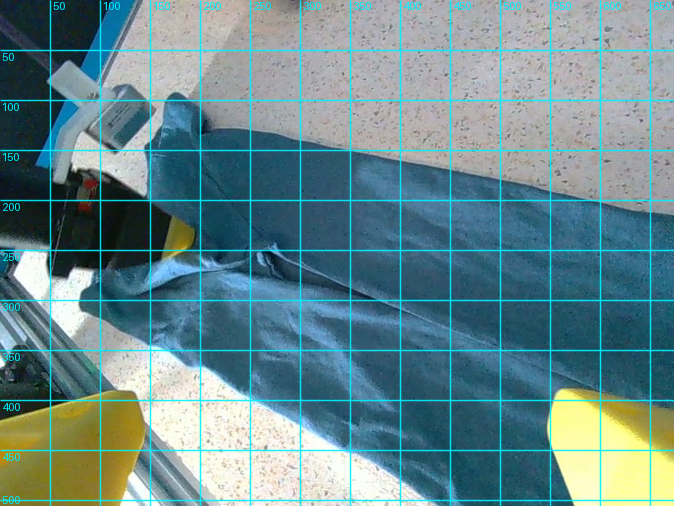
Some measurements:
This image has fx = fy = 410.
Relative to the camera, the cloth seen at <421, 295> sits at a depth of 0.30m.
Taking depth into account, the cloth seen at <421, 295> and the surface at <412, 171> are 0.10m apart.
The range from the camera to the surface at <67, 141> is 0.26m.
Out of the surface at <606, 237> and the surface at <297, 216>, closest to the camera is the surface at <606, 237>.
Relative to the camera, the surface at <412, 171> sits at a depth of 0.32m.
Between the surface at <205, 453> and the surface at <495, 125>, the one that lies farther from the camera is the surface at <205, 453>.
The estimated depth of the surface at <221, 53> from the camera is 0.47m.
